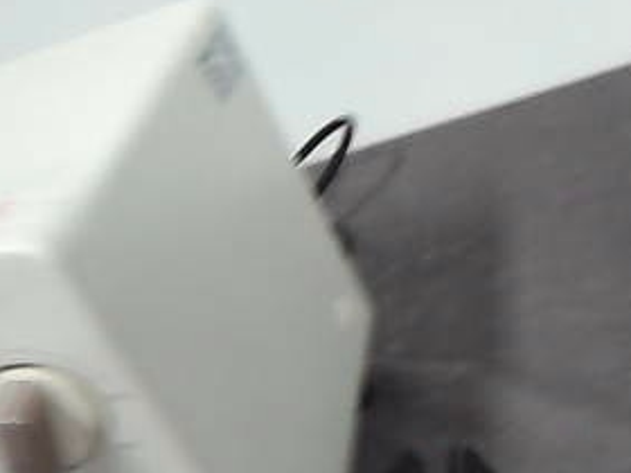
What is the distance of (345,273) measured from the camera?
47.4cm

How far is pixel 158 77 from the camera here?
0.353m

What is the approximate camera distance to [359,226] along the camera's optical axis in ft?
2.146

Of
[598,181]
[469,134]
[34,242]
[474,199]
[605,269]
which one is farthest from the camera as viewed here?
[469,134]

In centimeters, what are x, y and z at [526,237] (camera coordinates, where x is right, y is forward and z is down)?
(11.7, 55.8, 0.1)

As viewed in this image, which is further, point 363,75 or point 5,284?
point 363,75

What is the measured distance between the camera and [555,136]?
650 millimetres

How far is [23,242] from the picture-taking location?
26.9 centimetres

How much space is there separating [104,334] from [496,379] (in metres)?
0.236

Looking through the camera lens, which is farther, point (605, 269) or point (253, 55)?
point (253, 55)

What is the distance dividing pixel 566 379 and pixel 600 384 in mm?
17

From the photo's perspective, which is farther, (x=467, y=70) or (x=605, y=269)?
(x=467, y=70)

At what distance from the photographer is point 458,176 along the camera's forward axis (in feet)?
2.158

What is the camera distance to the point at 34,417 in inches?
11.10

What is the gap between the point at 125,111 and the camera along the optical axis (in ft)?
1.084

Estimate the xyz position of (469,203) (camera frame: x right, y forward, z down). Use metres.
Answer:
(0.095, 0.619, -0.020)

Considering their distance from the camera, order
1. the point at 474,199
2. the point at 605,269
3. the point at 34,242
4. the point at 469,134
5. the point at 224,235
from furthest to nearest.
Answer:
the point at 469,134, the point at 474,199, the point at 605,269, the point at 224,235, the point at 34,242

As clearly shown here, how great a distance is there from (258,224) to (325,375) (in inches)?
2.75

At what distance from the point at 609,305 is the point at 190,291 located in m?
0.237

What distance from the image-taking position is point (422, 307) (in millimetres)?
543

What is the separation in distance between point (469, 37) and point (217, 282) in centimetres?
41.5

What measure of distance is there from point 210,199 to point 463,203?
0.294 metres

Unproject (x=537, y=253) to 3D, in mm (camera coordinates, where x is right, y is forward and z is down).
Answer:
(120, 540, 9)
